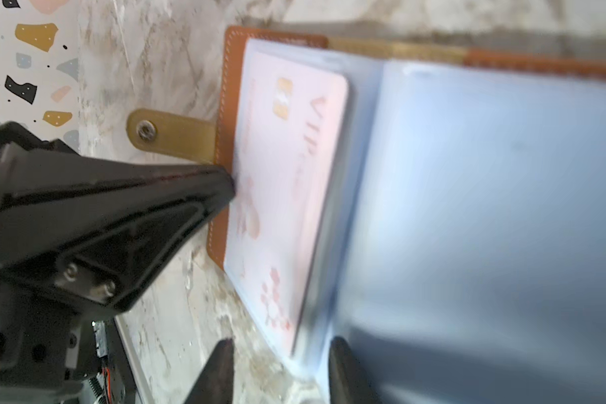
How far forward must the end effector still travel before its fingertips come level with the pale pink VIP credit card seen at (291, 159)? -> 3.1cm
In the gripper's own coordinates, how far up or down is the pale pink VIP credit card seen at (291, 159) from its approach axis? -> up 4.3cm
